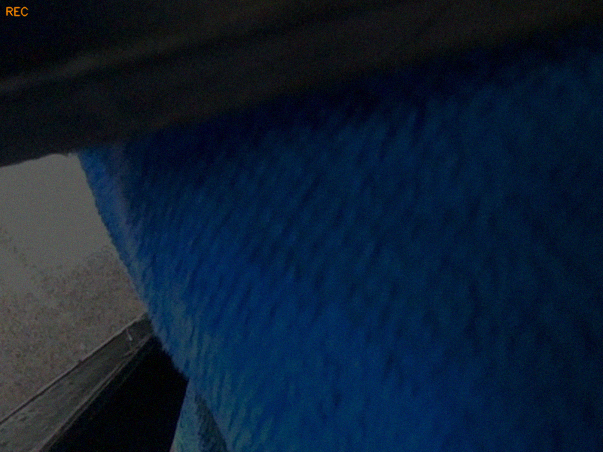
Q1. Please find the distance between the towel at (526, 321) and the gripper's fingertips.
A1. about 4.9 centimetres

